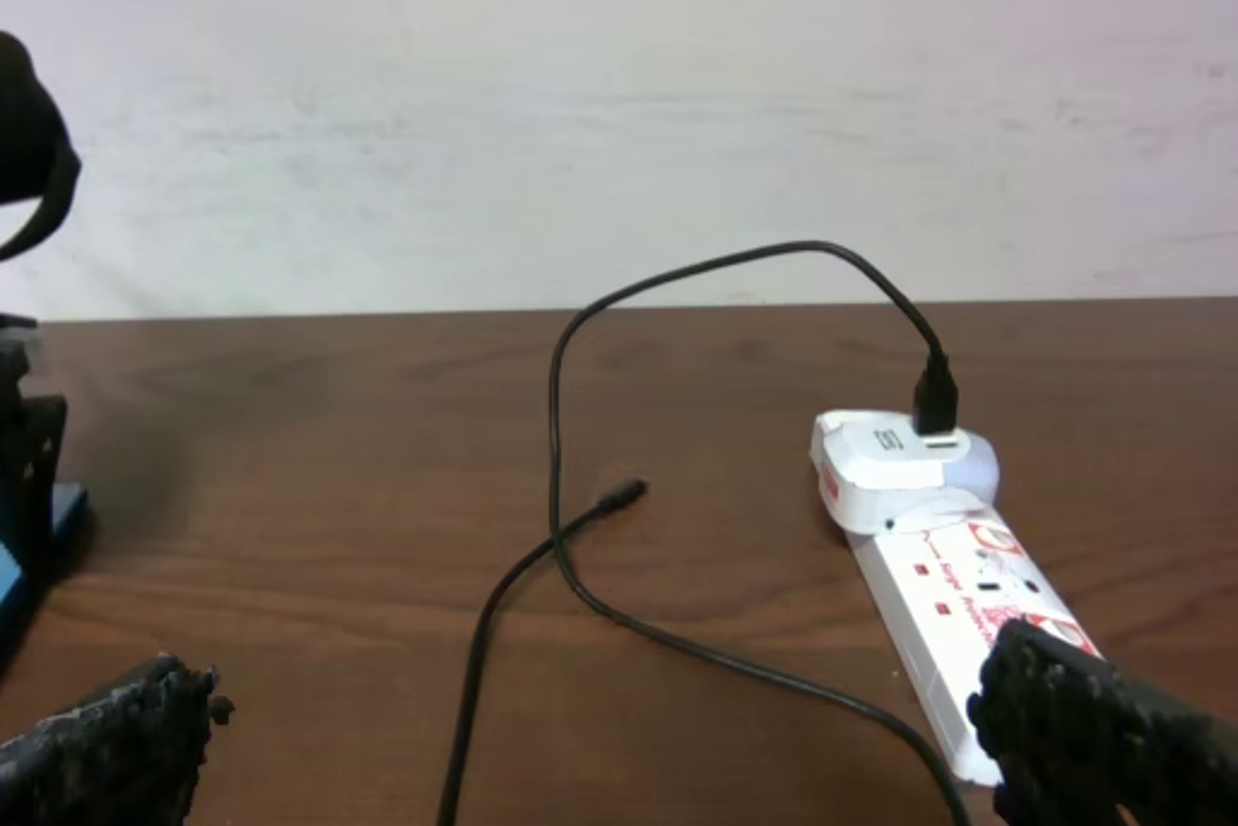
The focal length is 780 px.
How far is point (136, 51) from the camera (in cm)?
52.5
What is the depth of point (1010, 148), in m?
0.54
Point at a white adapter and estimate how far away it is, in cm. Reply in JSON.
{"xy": [906, 485], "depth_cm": 32.6}
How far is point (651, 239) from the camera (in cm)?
58.1
